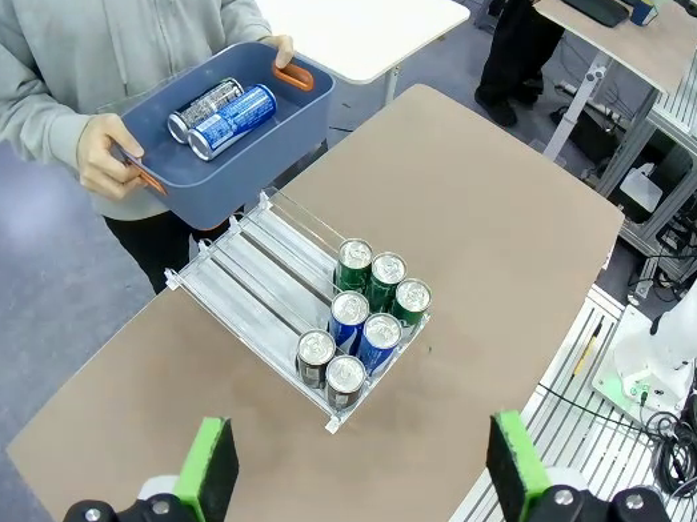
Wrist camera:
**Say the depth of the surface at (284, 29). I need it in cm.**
122.1 cm

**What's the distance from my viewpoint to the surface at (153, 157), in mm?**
647 mm

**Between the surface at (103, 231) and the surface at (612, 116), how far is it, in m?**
2.869 m

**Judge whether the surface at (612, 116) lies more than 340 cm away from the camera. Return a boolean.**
False

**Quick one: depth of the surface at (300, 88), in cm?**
68.7 cm

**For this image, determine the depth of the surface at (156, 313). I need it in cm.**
76.5 cm

